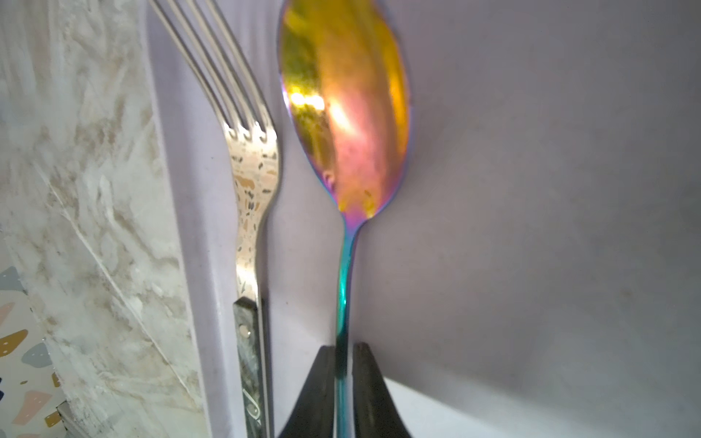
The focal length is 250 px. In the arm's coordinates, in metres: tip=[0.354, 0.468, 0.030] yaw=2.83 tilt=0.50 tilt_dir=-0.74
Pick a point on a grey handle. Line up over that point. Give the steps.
Grey handle: pixel (249, 336)
Spot straight below the gripper: (346, 357)
Offset right in the picture ≈ -0.042 m
Offset up in the picture ≈ 0.000 m
Picture right, in the arm's axes = (cos(yaw), sin(yaw)) = (cos(2.83), sin(2.83)) = (-0.952, 0.307)
Picture up, in the arm's axes = (-sin(yaw), cos(yaw)) = (-0.307, -0.952)
Move = offset right * picture right + offset up * picture up = -0.042 * (-0.952, 0.307) + 0.000 * (-0.307, -0.952) = (0.040, -0.013) m
Goal = tip + move = (0.354, 0.468) + (0.040, -0.013) = (0.394, 0.455) m
Length of the move = sqrt(0.040^2 + (-0.013)^2) = 0.042 m
Lined up before moving (within 0.02 m)? 0.042 >= 0.02, so no
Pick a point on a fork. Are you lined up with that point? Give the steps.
Fork: pixel (237, 102)
Spot straight below the gripper: (346, 357)
Offset right in the picture ≈ -0.042 m
Offset up in the picture ≈ 0.088 m
Picture right, in the arm's axes = (cos(yaw), sin(yaw)) = (cos(2.83), sin(2.83)) = (-0.952, 0.307)
Picture up, in the arm's axes = (-sin(yaw), cos(yaw)) = (-0.307, -0.952)
Move = offset right * picture right + offset up * picture up = -0.042 * (-0.952, 0.307) + 0.088 * (-0.307, -0.952) = (0.013, -0.097) m
Goal = tip + move = (0.354, 0.468) + (0.013, -0.097) = (0.367, 0.371) m
Length of the move = sqrt(0.013^2 + (-0.097)^2) = 0.098 m
Lined up (within 0.02 m)? 0.098 >= 0.02, so no
